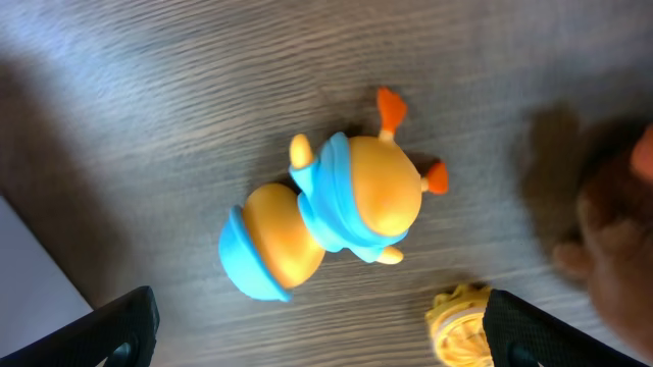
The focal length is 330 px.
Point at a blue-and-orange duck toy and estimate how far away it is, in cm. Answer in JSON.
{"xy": [352, 212], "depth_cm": 13.3}
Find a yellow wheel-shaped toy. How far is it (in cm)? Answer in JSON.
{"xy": [454, 317], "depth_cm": 18.8}
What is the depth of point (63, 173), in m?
0.185
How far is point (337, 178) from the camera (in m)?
0.135
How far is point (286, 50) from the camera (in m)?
0.154
